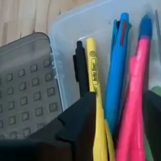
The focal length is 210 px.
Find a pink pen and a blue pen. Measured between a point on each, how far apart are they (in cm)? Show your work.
Pink pen: pixel (133, 109), depth ≈ 16.4 cm
Blue pen: pixel (117, 69), depth ≈ 18.3 cm
Gap across the image ≈ 3.2 cm
Depth gap = 18.3 − 16.4 = 1.9 cm
Distance = √(gap across the image² + depth gap²) = √(3.2² + 1.9²) = 3.7 cm
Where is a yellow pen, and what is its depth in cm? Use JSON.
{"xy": [94, 85], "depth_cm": 18.3}
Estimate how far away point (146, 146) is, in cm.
16.0
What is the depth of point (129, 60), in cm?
19.4
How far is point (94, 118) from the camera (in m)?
0.09
